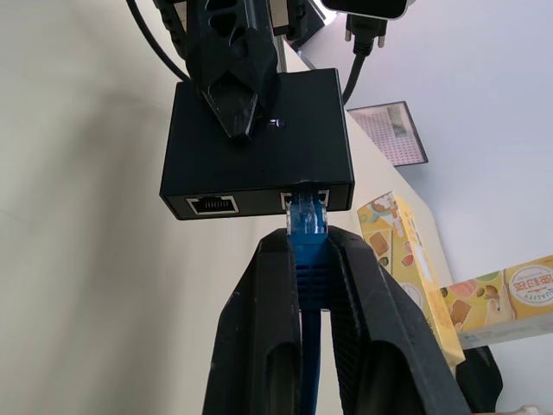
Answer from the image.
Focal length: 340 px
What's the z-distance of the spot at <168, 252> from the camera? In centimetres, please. The spot at <168, 252> sits 21.2 cm from the camera.
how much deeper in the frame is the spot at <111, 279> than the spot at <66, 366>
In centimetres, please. The distance from the camera to the spot at <111, 279> minus the distance to the spot at <66, 366> comes out to 3.1 cm.
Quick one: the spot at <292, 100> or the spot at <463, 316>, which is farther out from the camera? Of the spot at <463, 316> and the spot at <292, 100>, the one with the larger depth is the spot at <463, 316>.
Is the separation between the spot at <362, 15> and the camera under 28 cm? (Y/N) Y
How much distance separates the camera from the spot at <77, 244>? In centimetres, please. The distance between the lens and the spot at <77, 244> is 17.2 cm.
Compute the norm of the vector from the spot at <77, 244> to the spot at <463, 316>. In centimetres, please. The spot at <77, 244> and the spot at <463, 316> sit about 40.3 cm from each other.
